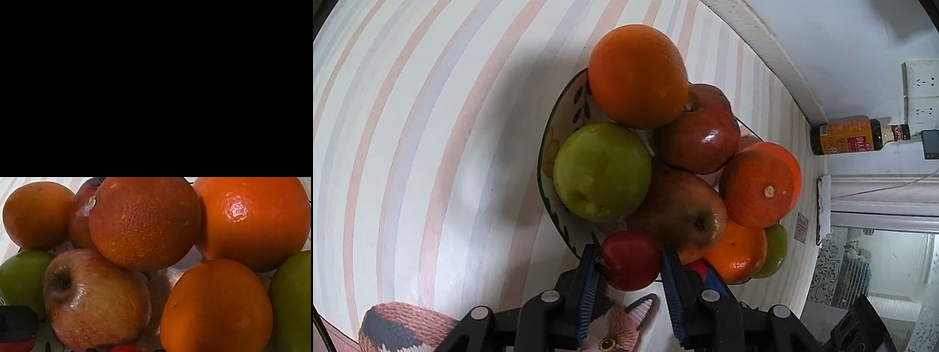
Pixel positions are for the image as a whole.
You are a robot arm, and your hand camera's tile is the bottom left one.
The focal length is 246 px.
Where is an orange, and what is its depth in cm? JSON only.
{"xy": [216, 319], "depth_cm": 10.0}
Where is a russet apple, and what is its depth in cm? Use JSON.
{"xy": [97, 301], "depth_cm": 12.1}
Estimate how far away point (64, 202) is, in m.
0.171
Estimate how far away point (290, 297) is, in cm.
9.6
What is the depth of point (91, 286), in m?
0.121
